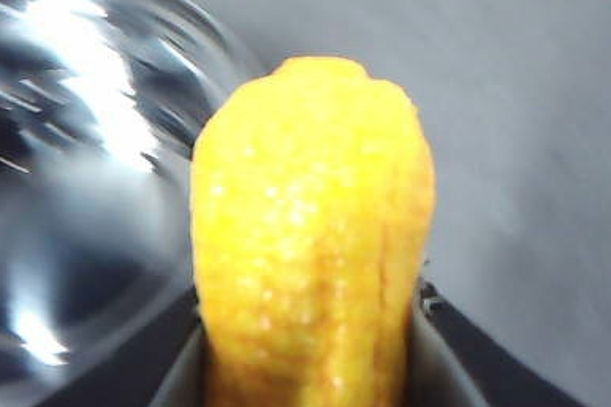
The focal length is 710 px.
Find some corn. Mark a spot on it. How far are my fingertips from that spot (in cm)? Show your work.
Where the fingertips would meet: at (309, 297), depth ≈ 13.4 cm
Corn: at (314, 178), depth ≈ 9.6 cm
Ahead = object depth - fingertip depth = 9.6 - 13.4 = -3.8 cm
Right of the fingertips ≈ 0.1 cm
Down from the fingertips ≈ -2.3 cm
Straight-line distance = sqrt(ahead^2 + right^2 + down^2) = sqrt((-3.8)^2 + 0.1^2 + (-2.3)^2) = 4.4 cm
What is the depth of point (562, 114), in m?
0.49
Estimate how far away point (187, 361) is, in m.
0.10
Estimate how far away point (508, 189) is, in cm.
46.7
